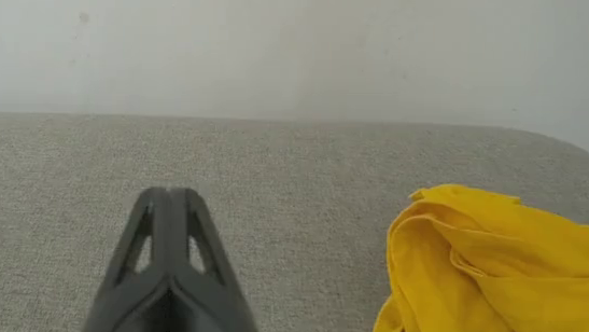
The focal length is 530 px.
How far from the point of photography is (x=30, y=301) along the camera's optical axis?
23.7 centimetres

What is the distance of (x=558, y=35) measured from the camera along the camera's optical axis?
0.543 meters

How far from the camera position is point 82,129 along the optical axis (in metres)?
0.385

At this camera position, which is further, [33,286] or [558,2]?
[558,2]

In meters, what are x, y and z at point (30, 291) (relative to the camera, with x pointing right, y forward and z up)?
(-0.126, 0.241, -0.062)

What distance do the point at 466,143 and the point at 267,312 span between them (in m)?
0.255

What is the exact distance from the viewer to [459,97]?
575mm

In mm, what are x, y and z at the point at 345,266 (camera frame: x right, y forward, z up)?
(25, 294, -52)

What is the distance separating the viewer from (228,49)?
517mm

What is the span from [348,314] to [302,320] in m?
0.023

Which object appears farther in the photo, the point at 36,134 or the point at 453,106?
the point at 453,106

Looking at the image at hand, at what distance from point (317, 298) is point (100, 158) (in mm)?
176

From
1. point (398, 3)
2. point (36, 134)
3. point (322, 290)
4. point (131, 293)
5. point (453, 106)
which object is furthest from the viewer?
point (453, 106)

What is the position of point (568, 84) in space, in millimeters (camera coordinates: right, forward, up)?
(259, 576, 80)

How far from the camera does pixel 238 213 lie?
31.8 centimetres

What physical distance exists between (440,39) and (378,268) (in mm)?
308

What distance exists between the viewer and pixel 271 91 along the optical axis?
0.550 metres

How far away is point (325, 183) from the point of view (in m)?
0.362

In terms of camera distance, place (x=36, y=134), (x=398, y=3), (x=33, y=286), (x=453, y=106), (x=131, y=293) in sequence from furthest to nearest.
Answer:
(x=453, y=106) → (x=398, y=3) → (x=36, y=134) → (x=33, y=286) → (x=131, y=293)

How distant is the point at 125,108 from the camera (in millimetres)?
546

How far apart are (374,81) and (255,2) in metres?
0.145

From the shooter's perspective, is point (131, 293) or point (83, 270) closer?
point (131, 293)
